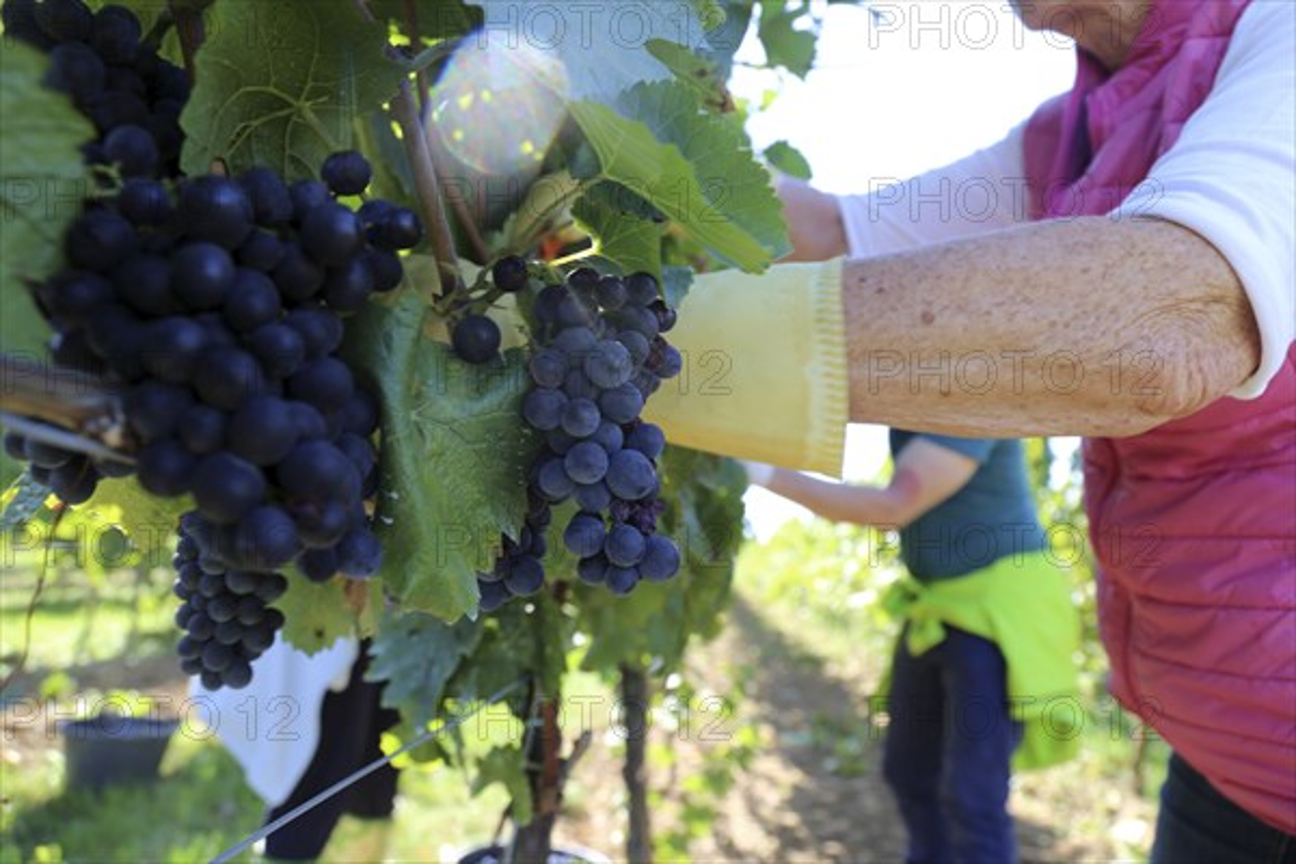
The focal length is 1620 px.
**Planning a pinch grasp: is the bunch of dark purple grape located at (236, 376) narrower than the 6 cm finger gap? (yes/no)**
no

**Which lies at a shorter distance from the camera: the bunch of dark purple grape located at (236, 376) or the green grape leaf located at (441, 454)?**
the bunch of dark purple grape

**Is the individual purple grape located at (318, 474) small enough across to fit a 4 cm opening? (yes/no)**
yes

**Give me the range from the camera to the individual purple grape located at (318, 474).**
50.5 cm

